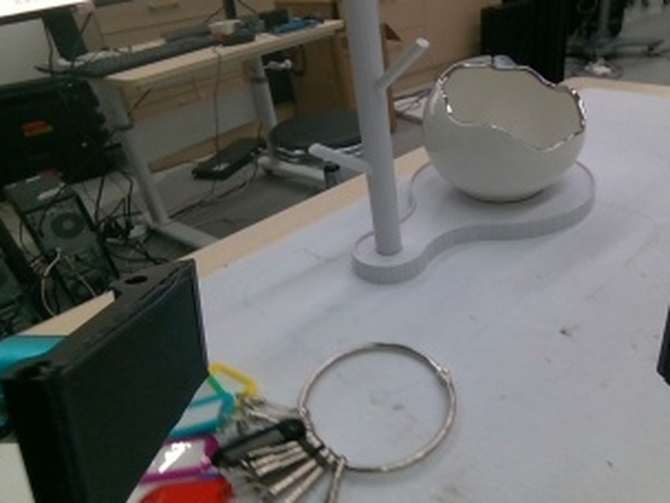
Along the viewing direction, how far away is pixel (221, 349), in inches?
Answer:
around 12.5in
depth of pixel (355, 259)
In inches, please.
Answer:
around 14.1in
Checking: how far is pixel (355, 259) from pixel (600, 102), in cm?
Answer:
around 49.4cm
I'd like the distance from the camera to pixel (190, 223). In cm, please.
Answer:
around 183.7cm
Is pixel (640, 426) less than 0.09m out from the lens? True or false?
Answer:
false
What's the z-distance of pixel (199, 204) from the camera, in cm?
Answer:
around 198.3cm
